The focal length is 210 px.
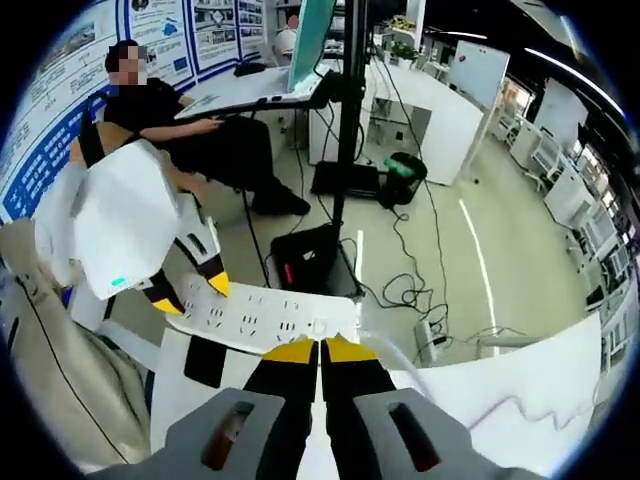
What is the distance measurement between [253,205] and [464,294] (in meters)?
1.441

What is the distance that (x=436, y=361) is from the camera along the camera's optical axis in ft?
2.608

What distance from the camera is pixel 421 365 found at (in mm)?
792

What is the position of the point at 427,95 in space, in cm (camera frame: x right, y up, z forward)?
(73.5, 100.4, 103.4)

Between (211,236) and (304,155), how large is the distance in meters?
1.716

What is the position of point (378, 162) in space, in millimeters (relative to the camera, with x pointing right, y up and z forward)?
(501, 683, 1654)

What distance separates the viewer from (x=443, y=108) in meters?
0.994

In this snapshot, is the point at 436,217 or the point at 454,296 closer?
the point at 454,296

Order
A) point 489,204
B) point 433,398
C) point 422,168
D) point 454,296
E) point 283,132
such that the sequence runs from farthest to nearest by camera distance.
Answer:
point 283,132, point 489,204, point 422,168, point 454,296, point 433,398

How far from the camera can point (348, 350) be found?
0.293 ft

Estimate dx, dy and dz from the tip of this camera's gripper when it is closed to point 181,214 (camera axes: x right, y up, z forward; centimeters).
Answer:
(-11.5, 7.7, 0.6)

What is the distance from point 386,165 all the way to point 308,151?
2.766 feet

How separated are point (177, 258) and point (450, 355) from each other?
1655 millimetres

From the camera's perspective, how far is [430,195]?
4.764 ft

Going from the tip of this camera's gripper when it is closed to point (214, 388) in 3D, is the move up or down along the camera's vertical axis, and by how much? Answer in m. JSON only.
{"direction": "down", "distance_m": 0.104}

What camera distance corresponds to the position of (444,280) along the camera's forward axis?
3.479 ft

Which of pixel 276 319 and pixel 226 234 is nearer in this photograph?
pixel 276 319

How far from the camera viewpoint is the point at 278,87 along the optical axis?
11.47 inches

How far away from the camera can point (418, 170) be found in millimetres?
1206

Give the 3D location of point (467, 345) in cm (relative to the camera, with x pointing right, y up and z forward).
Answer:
(79.6, -55.3, 82.8)

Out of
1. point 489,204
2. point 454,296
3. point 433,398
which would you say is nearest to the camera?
point 433,398

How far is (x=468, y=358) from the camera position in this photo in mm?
785

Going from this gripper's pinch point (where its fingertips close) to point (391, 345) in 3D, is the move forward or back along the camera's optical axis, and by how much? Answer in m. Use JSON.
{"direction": "forward", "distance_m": 0.074}

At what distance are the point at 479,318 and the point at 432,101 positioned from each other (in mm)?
1369

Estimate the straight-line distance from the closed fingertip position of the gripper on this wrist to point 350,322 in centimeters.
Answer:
8.9

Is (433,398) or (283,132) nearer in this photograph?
(433,398)

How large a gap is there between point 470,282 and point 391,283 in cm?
55.7
